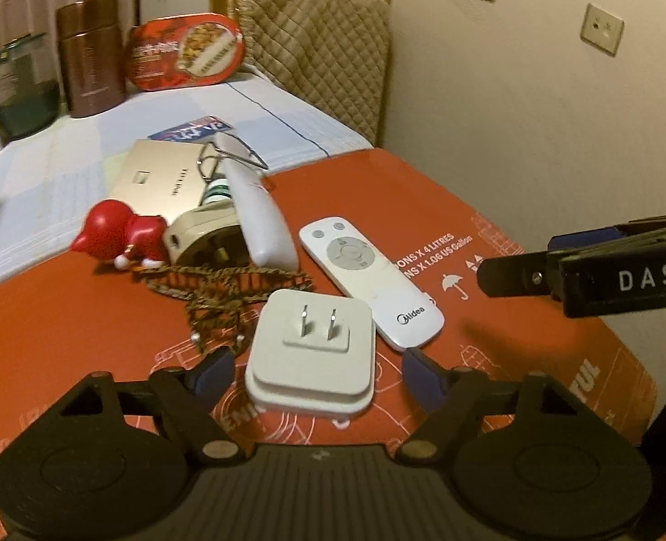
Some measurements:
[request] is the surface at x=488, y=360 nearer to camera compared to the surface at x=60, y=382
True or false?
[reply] False.
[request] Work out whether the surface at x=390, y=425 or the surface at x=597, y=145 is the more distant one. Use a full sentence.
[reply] Depth comparison of the surface at x=390, y=425 and the surface at x=597, y=145: the farther is the surface at x=597, y=145.
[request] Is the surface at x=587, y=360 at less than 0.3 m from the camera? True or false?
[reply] True.
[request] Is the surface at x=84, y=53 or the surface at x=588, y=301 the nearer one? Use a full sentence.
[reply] When the surface at x=84, y=53 and the surface at x=588, y=301 are compared by distance to the camera, the closer is the surface at x=588, y=301.
